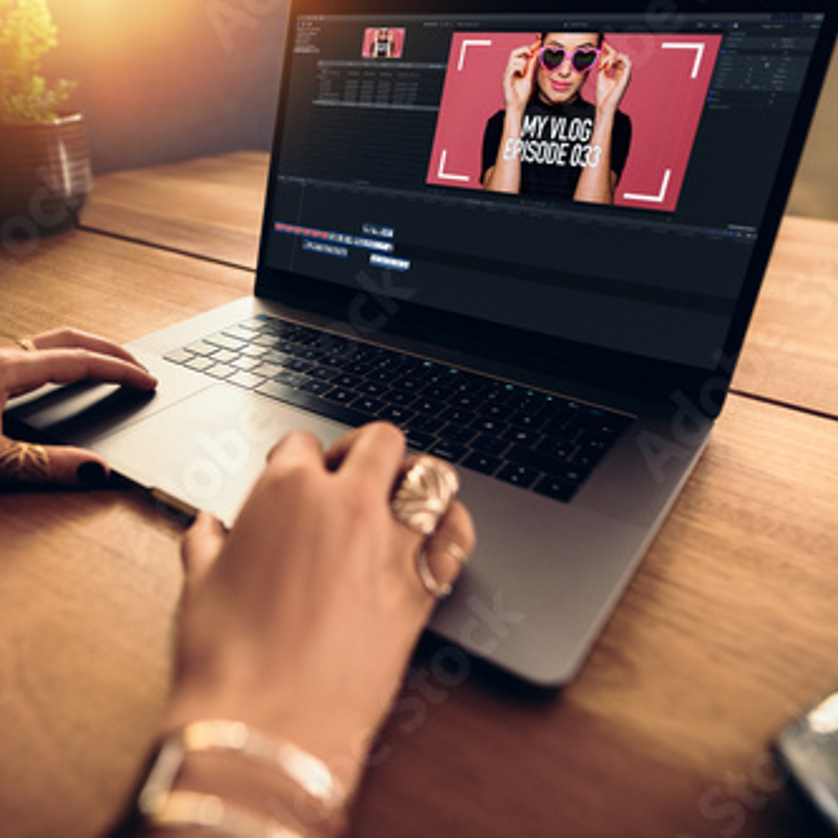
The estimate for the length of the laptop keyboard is 23.5 cm.
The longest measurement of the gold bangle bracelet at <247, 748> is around 5.6 cm.
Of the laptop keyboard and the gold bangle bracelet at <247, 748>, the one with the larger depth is the laptop keyboard.
